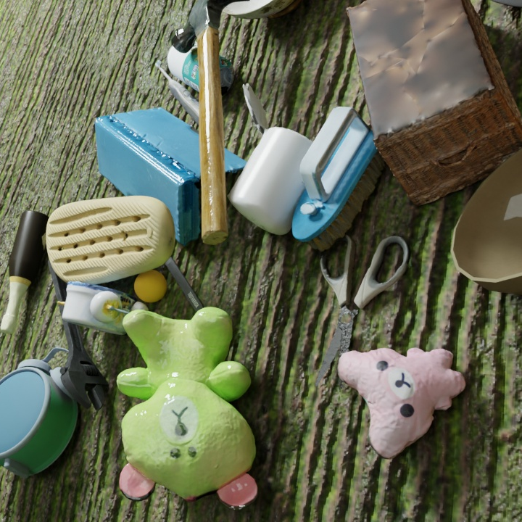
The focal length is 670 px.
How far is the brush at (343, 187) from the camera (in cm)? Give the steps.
Edge pixels: (366, 124), (297, 240)
Actual span across the view ~ 13.7 cm
Span in the image = sqrt((366 - 297)**2 + (240 - 124)**2) = 135 px
Depth = focal length * actual span / span in the image = 670 * 13.7 / 135 = 68.0 cm
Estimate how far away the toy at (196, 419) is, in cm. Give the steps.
Edge pixels: (196, 311), (196, 498)
Actual span across the view ~ 19.1 cm
Span in the image = 498 - 311 = 187 px
Depth = focal length * actual span / span in the image = 670 * 19.1 / 187 = 68.4 cm
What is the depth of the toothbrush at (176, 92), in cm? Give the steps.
Edge pixels: (155, 62), (199, 115)
Actual span across the view ~ 9.6 cm
Span in the image = sqrt((199 - 155)**2 + (115 - 62)**2) = 69 px
Depth = focal length * actual span / span in the image = 670 * 9.6 / 69 = 93.2 cm
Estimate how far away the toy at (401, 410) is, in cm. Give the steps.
Edge pixels: (339, 377), (464, 378)
Actual span across the view ~ 10.7 cm
Span in the image = sqrt((464 - 339)**2 + (378 - 377)**2) = 125 px
Depth = focal length * actual span / span in the image = 670 * 10.7 / 125 = 57.4 cm
